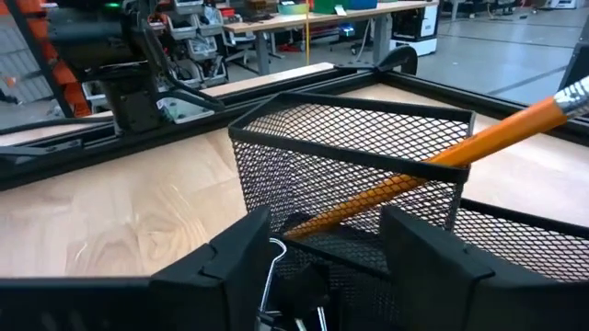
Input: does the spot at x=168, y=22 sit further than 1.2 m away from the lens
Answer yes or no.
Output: yes
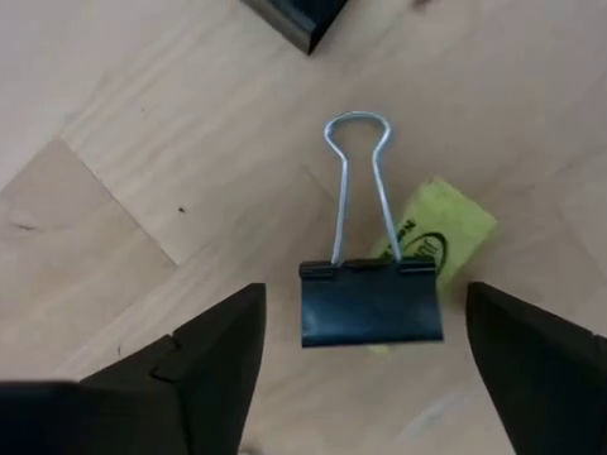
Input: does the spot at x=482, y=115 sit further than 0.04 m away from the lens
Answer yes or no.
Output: yes
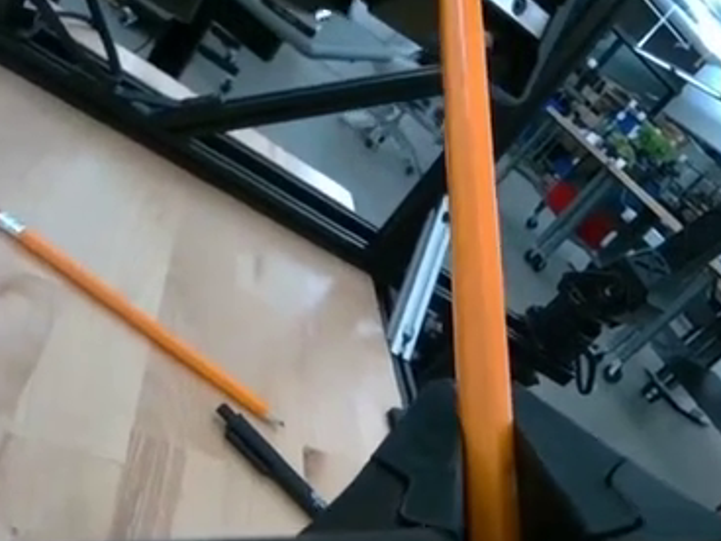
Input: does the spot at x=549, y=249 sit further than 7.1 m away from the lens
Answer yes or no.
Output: no
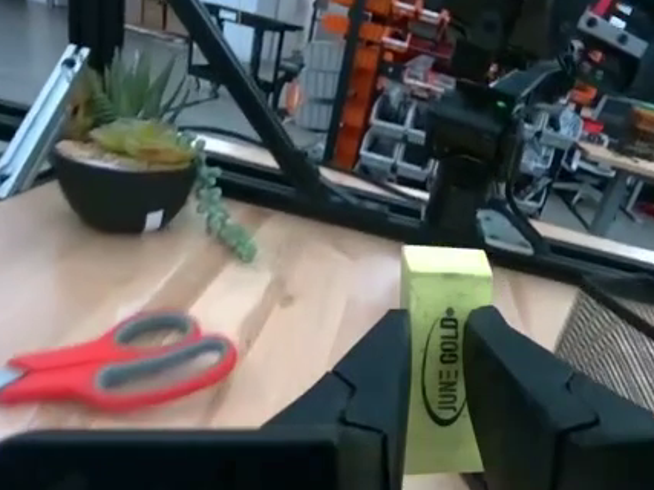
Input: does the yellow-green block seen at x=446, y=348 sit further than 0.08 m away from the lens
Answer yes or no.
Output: yes
